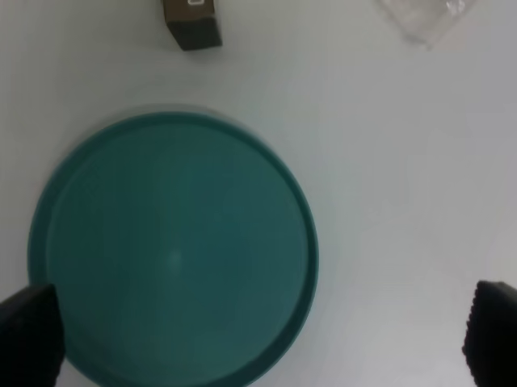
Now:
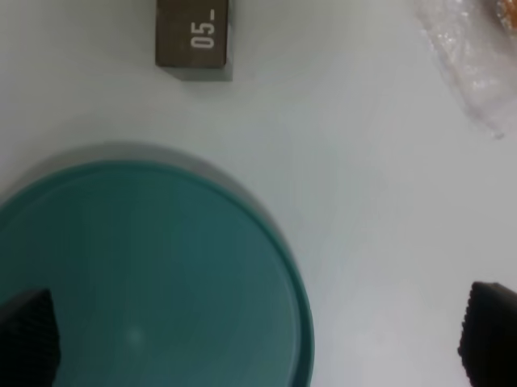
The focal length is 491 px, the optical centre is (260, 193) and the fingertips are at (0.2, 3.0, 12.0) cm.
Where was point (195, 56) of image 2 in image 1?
[192, 11]
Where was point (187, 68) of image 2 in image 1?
[188, 21]
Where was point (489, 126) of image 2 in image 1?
[420, 42]
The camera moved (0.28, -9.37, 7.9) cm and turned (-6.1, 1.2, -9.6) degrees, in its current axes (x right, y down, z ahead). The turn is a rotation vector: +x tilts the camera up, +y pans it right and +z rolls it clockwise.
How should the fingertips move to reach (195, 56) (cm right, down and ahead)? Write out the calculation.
Match in image 1: (192, 11)
Lens distortion: small
Corrected for the turn = (192, 11) rotated by (6.1, -1.2, 9.6) degrees = (215, -62)
Disparity in y = -62 - 56 = -118 px
Pixels from centre = -62 - 193 = -255 px
Depth = (focal length × move down - pixels from centre × move ahead) / disparity = (491 × (-9.37) - (-255) × 7.9) / (-118) = (-4600.67 - (-2014.5)) / (-118) = -2586.17 / (-118) = 21.9 cm
Right of the camera = (x - centre x) × depth / focal length = (195 - 260) × 21.9 / 491 = -2.9 cm
Down from the camera = (y - centre y) × depth / focal length = (56 - 193) × 21.9 / 491 = -6.1 cm
Offset = (right, down, depth) - fingertips = (-2.9, -6.1, 21.9) - (0.2, 3.0, 12.0) = (-3.1, -9.1, 9.9) cm
Would closing now pinch that exact spot? no
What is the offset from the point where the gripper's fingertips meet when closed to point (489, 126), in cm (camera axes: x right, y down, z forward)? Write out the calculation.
Match in image 1: (420, 42)
Lens distortion: small
Corrected for the turn = (420, 42) rotated by (6.1, -1.2, 9.6) degrees = (442, 14)
Disparity in y = 14 - 126 = -112 px
Pixels from centre = 14 - 193 = -179 px
Depth = (focal length × move down - pixels from centre × move ahead) / disparity = (491 × (-9.37) - (-179) × 7.9) / (-112) = (-4600.67 - (-1414.1)) / (-112) = -3186.57 / (-112) = 28.5 cm
Right of the camera ≈ 13.1 cm
Down from the camera ≈ -3.8 cm
Offset = (right, down, depth) - fingertips = (13.1, -3.8, 28.5) - (0.2, 3.0, 12.0) = (12.9, -6.8, 16.5) cm
Would closing now pinch that exact spot? no
